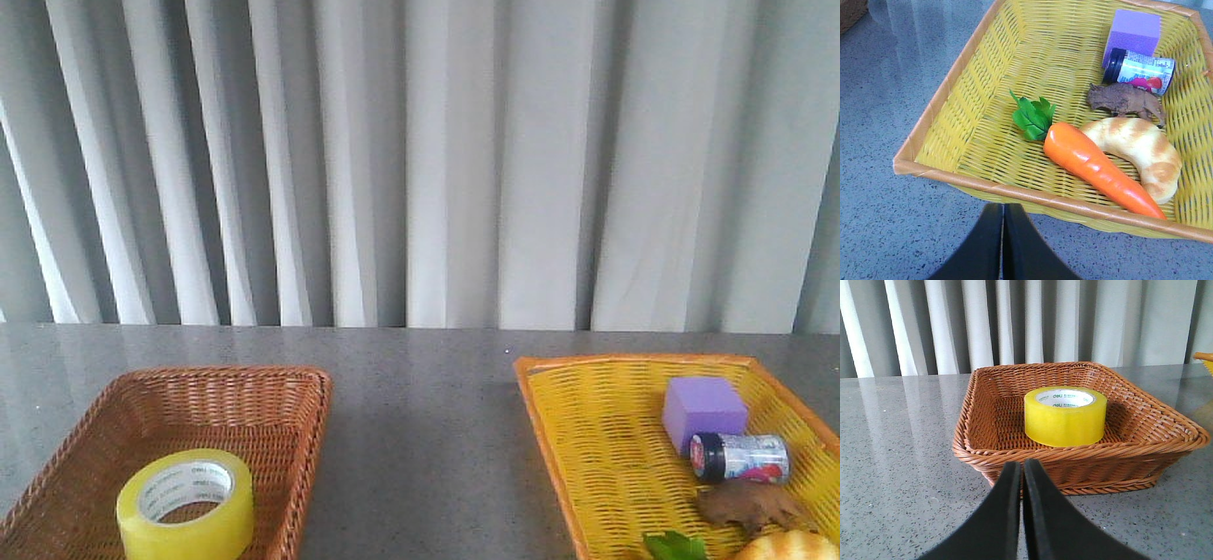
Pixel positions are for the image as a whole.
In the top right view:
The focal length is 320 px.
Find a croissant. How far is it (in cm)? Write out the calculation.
Location: (1142, 152)
Endpoints: (1108, 117), (1177, 184)
Apparent size = √((1177 - 1108)² + (184 - 117)²) = 96 px
Real size ≈ 9.3 cm
Distance from the camera = focal length · real size / apparent size = 320 · 9.3 / 96 = 31.0 cm
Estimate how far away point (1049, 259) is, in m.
0.077
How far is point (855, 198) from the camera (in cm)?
31.2
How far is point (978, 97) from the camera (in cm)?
37.0
